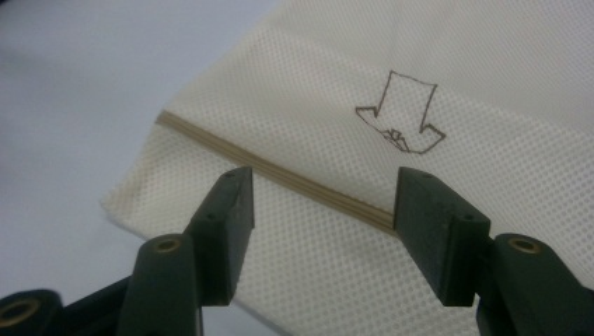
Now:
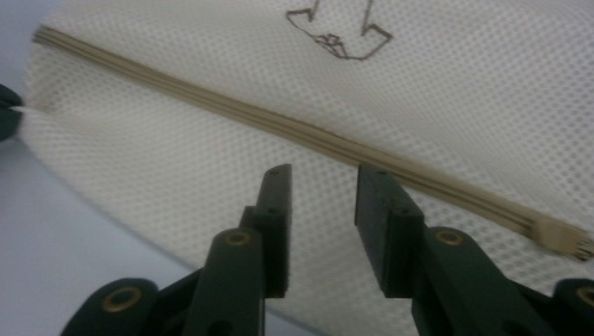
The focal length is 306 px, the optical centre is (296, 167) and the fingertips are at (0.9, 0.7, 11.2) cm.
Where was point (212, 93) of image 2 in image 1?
[287, 171]
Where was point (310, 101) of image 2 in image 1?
[371, 186]
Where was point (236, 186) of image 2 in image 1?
[298, 251]
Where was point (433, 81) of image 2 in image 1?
[483, 177]
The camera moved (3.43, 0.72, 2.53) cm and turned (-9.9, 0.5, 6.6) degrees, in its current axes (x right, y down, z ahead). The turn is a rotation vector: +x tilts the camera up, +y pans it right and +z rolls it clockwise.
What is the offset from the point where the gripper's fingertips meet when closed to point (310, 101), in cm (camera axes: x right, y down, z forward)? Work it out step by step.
In image 1: (371, 186)
Lens distortion: small
Without the rotation = (371, 186) rotated by (9.9, -0.5, -6.6) degrees = (367, 124)
Shift in x = 367 - 310 = 57 px
Pixels from centre = 367 - 296 = 71 px
Depth = (focal length * move right - pixels from centre * move ahead) / shift = (306 * 3.43 - 71 * 2.53) / 57 = (1049.58 - 179.63) / 57 = 869.95 / 57 = 15.3 cm
Right of the camera = (x - centre x) * depth / focal length = (310 - 296) * 15.3 / 306 = 0.7 cm
Down from the camera = (y - centre y) * depth / focal length = (101 - 167) * 15.3 / 306 = -3.3 cm
From the fingertips = (right, down, depth) - fingertips = (0.7, -3.3, 15.3) - (0.9, 0.7, 11.2) = (-0.2, -4.0, 4.1) cm
Between the fingers? no
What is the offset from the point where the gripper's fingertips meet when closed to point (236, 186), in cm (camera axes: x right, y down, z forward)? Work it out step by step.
In image 1: (298, 251)
Lens distortion: small
Without the rotation = (298, 251) rotated by (9.9, -0.5, -6.6) degrees = (302, 196)
Shift in x = 302 - 236 = 66 px
Pixels from centre = 302 - 296 = 6 px
Depth = (focal length * move right - pixels from centre * move ahead) / shift = (306 * 3.43 - 6 * 2.53) / 66 = (1049.58 - 15.18) / 66 = 1034.4 / 66 = 15.7 cm
Right of the camera = (x - centre x) * depth / focal length = (236 - 296) * 15.7 / 306 = -3.1 cm
Down from the camera = (y - centre y) * depth / focal length = (186 - 167) * 15.7 / 306 = 1.0 cm
From the fingertips = (right, down, depth) - fingertips = (-3.1, 1.0, 15.7) - (0.9, 0.7, 11.2) = (-4.0, 0.3, 4.5) cm
Between the fingers? no
